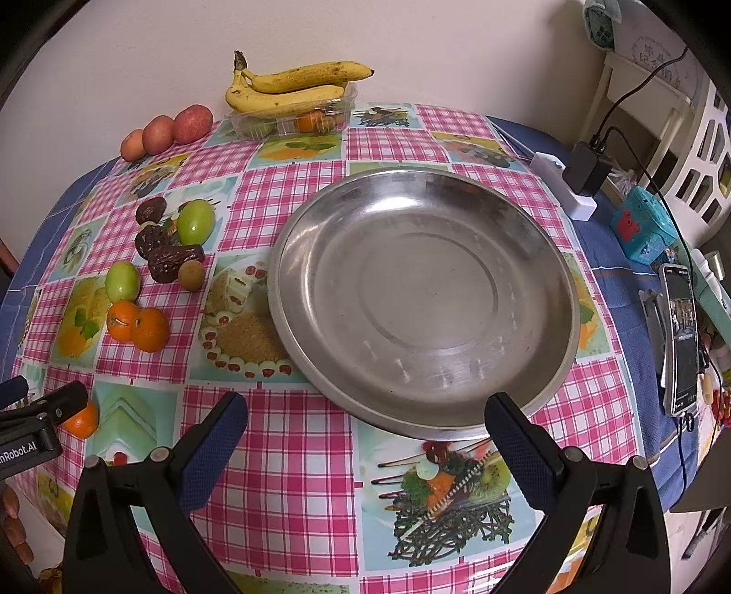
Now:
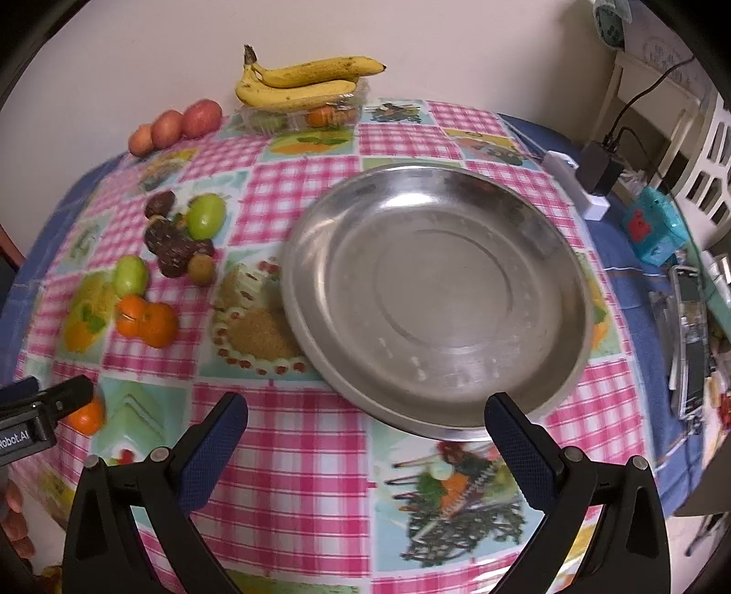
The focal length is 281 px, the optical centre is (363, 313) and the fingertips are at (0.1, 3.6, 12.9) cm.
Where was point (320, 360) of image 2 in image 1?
[305, 363]
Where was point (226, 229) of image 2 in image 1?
[215, 234]
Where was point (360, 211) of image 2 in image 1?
[345, 216]
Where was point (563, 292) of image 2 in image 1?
[548, 292]
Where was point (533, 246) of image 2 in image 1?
[518, 248]
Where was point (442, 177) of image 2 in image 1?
[425, 181]
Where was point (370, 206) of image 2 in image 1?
[356, 211]
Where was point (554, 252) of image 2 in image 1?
[540, 252]
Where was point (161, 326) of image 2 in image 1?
[153, 331]
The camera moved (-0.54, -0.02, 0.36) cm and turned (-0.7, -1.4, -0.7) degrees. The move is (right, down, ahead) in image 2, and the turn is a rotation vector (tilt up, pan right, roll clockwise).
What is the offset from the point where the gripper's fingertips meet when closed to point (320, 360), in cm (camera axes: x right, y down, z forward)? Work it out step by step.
Same point in image 1: (305, 363)
Lens distortion: small
Corrected for the turn = (305, 363) rotated by (0.7, 1.4, 0.7) degrees = (312, 359)
Shift in x = 312 - 320 = -8 px, too small to triangulate
Depth by eye: about 14.8 cm
Right of the camera = (x - centre x) * depth / focal length = (320 - 363) * 14.8 / 281 = -2.3 cm
Down from the camera = (y - centre y) * depth / focal length = (360 - 313) * 14.8 / 281 = 2.5 cm
Offset = (right, down, depth) - fingertips = (-2.3, 2.5, 14.8) - (0.1, 3.6, 12.9) = (-2.4, -1.1, 1.9) cm
Would the fingertips close on that exact spot? no
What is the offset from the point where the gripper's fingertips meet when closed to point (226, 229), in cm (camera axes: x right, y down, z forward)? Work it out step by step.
Same point in image 1: (215, 234)
Lens distortion: too large to triangulate
Depth by eye: about 24.2 cm
Right of the camera: about -13.4 cm
Down from the camera: about -8.3 cm
Offset = (right, down, depth) - fingertips = (-13.4, -8.3, 24.2) - (0.1, 3.6, 12.9) = (-13.5, -11.9, 11.3) cm
Would the fingertips close on that exact spot? no
